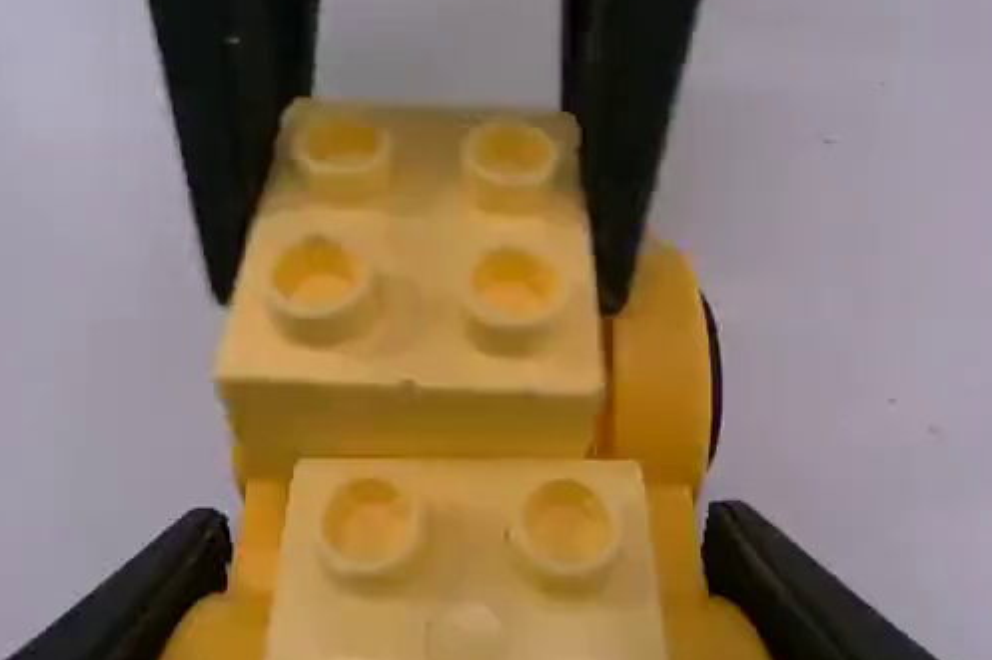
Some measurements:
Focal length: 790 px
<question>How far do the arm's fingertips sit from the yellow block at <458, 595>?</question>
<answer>roughly 1.3 inches</answer>
